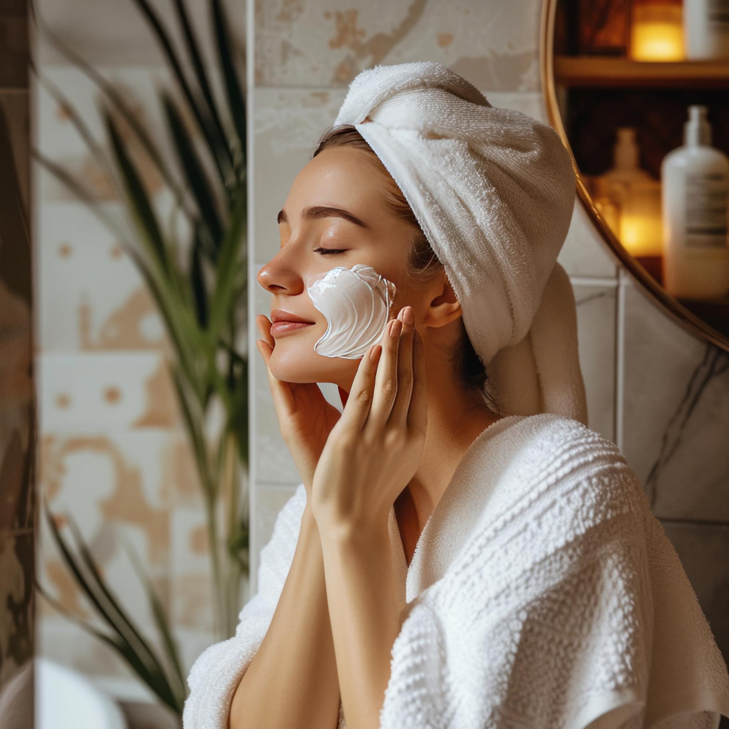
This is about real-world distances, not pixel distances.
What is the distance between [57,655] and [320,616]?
1.03 meters

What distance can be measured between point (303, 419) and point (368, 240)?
222 mm

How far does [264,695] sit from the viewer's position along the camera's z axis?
0.71 meters

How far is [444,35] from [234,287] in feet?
1.78

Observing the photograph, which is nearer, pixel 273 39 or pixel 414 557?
pixel 414 557

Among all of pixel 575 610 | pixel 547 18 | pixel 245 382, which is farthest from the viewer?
pixel 245 382

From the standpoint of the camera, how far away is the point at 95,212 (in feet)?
4.50

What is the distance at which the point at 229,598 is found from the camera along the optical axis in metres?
1.30

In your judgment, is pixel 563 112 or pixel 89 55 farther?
pixel 89 55

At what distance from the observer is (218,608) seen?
1.31 meters

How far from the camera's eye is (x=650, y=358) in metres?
0.96

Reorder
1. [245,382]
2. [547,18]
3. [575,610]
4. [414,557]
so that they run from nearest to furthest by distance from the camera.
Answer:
1. [575,610]
2. [414,557]
3. [547,18]
4. [245,382]

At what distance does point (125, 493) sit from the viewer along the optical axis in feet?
4.70

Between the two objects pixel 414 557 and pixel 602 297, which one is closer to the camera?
pixel 414 557

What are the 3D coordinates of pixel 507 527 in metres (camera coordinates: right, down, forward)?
(0.13, 0.14, 0.62)

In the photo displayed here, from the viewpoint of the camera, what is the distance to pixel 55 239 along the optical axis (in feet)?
4.54

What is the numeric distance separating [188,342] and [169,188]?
0.31 m

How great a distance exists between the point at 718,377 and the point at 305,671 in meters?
0.65

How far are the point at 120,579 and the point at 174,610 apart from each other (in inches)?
5.1

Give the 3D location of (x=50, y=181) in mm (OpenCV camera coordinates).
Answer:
(-611, -357, 1370)

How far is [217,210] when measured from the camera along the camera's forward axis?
1.28 m

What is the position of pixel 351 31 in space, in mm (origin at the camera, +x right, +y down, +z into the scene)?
(-18, -463, 979)

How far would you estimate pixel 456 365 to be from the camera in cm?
81
